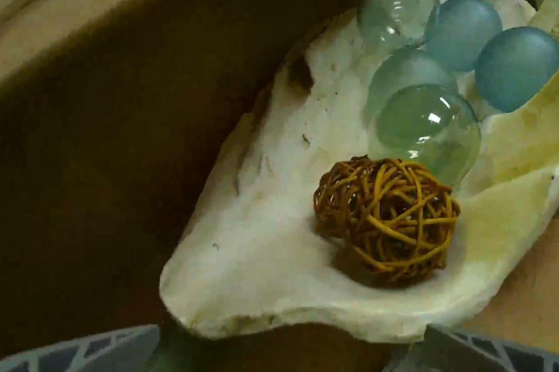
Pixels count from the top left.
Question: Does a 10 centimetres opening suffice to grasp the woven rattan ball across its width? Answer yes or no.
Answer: yes

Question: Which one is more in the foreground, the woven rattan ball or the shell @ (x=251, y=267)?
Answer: woven rattan ball

